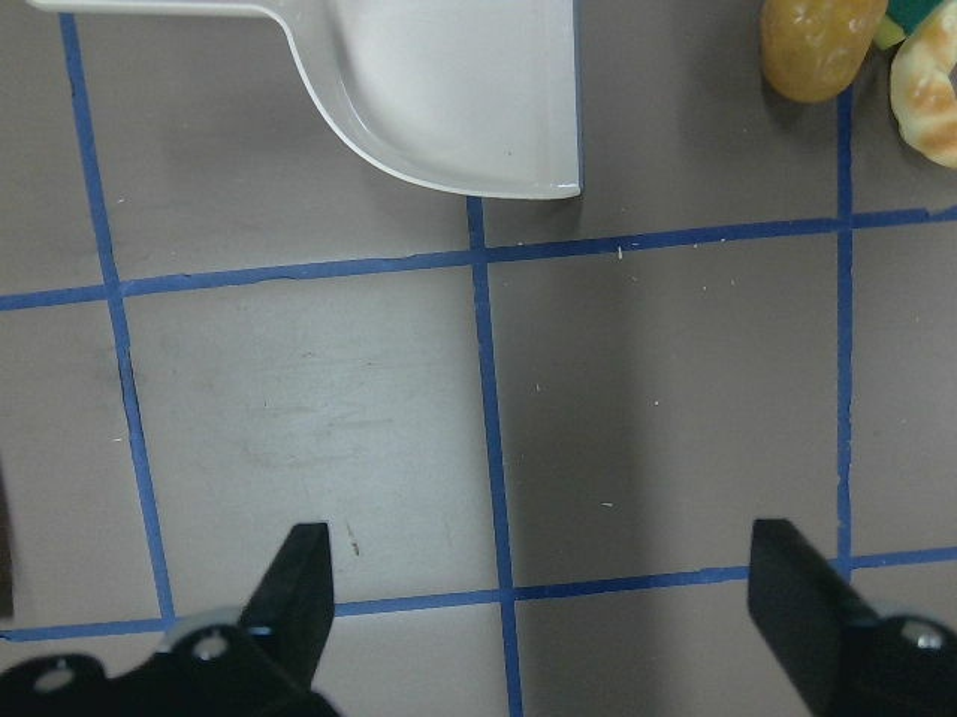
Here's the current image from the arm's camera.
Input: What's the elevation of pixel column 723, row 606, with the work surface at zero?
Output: 0 mm
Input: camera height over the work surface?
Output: 459 mm
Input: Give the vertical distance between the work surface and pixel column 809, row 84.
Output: 37 mm
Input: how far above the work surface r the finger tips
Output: 309 mm
